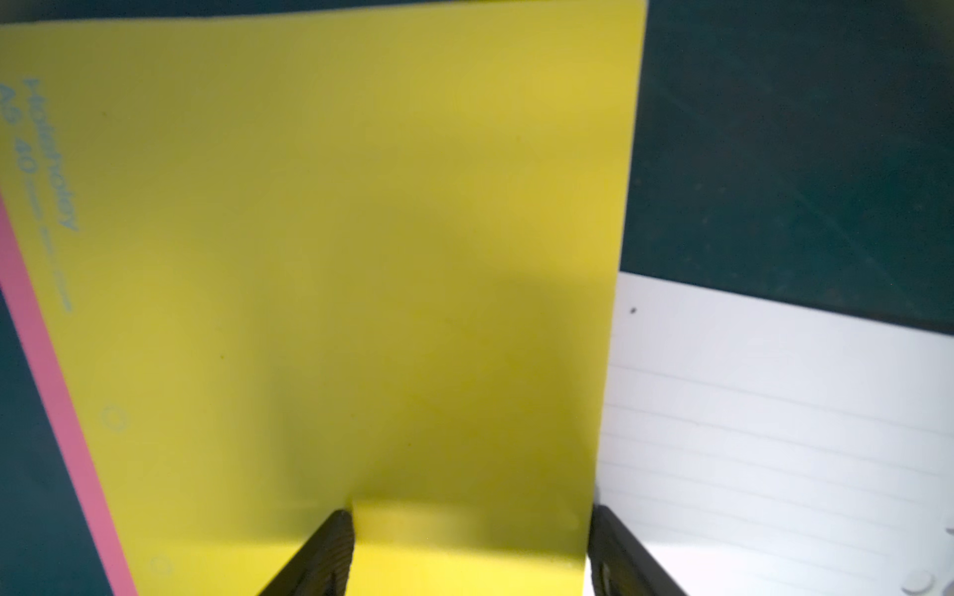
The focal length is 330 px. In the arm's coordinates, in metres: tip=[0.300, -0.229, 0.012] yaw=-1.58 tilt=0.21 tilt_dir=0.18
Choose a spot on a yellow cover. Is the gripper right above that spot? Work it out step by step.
Yellow cover: at (309, 232)
Where the gripper would land: (472, 504)
Error right in the picture ~ -0.039 m
Error up in the picture ~ 0.071 m
Picture right, in the arm's axes = (cos(yaw), sin(yaw)) = (cos(-1.58), sin(-1.58)) = (-0.009, -1.000)
Picture up, in the arm's axes = (-sin(yaw), cos(yaw)) = (1.000, -0.009)
Move = error right * picture right + error up * picture up = -0.039 * (-0.009, -1.000) + 0.071 * (1.000, -0.009) = (0.071, 0.038) m
Goal = tip + move = (0.300, -0.229) + (0.071, 0.038) = (0.371, -0.191) m
Distance to move = sqrt(0.071**2 + 0.038**2) = 0.081 m
Lined up (within 0.02 m)? 0.081 >= 0.02, so no
